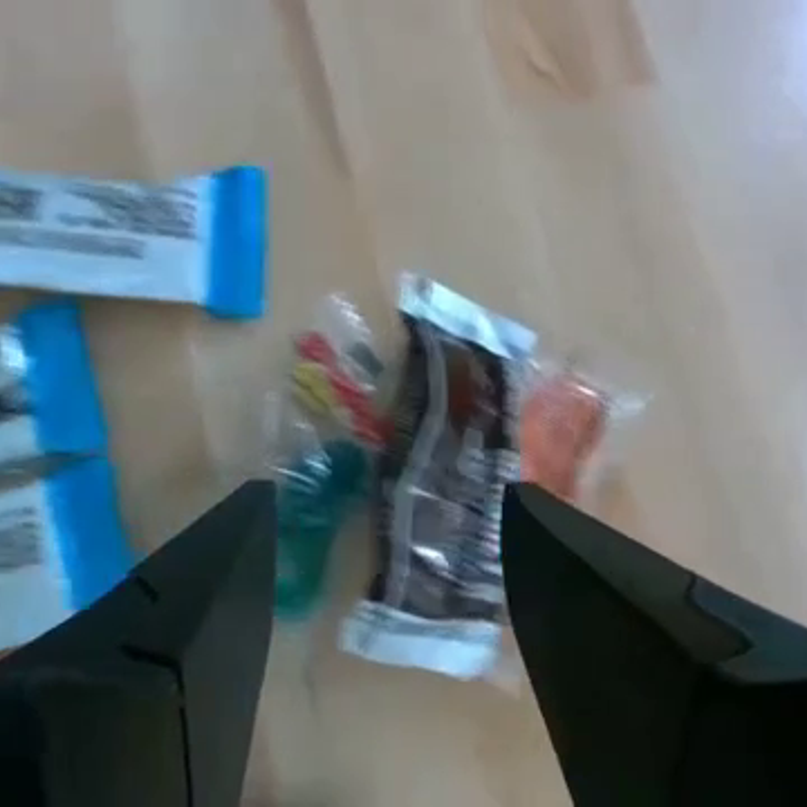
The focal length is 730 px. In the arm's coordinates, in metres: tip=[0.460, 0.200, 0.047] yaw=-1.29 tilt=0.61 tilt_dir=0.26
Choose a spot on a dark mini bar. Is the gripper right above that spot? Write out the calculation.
Dark mini bar: pixel (442, 480)
Going straight down, the gripper lands at: (394, 536)
Gap right in the picture ≈ 0.009 m
Gap up in the picture ≈ 0.011 m
Picture right, in the arm's axes = (cos(yaw), sin(yaw)) = (cos(-1.29), sin(-1.29)) = (0.277, -0.961)
Picture up, in the arm's axes = (-sin(yaw), cos(yaw)) = (0.961, 0.277)
Move = gap right × picture right + gap up × picture up = 0.009 × (0.277, -0.961) + 0.011 × (0.961, 0.277) = (0.013, -0.006) m
Goal = tip + move = (0.460, 0.200) + (0.013, -0.006) = (0.473, 0.194) m
Length of the move = √(0.013² + (-0.006)²) = 0.014 m
Lined up (within 0.02 m)? 0.014 < 0.02, so yes
